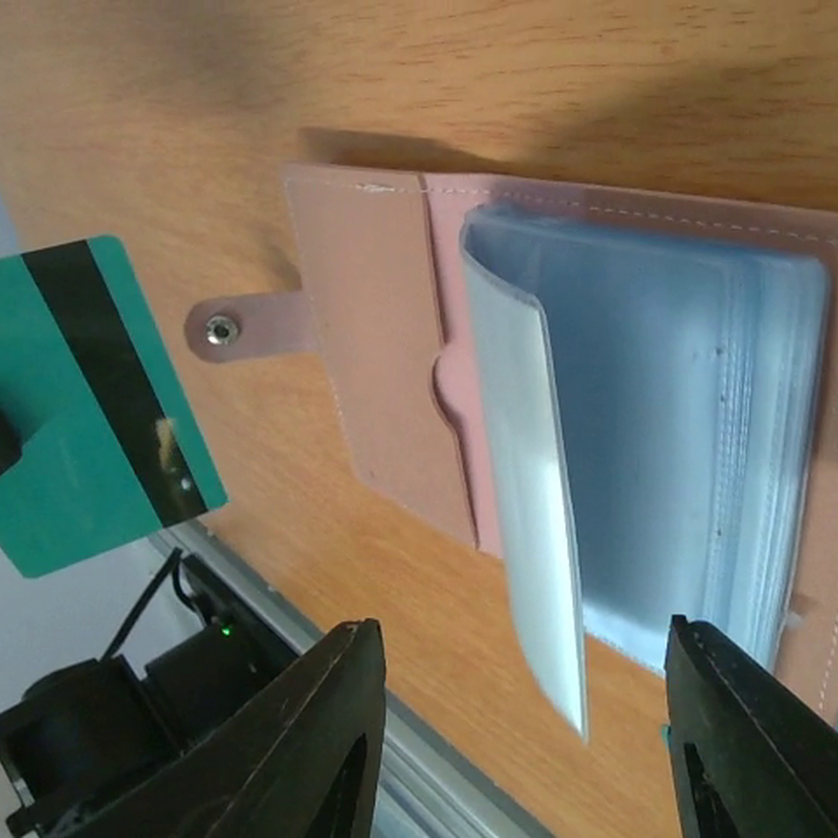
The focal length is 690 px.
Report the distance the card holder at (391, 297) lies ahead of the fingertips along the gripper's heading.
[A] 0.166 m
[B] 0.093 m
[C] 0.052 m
[B] 0.093 m
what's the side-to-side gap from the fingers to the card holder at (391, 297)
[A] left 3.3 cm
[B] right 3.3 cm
[A] left 3.3 cm
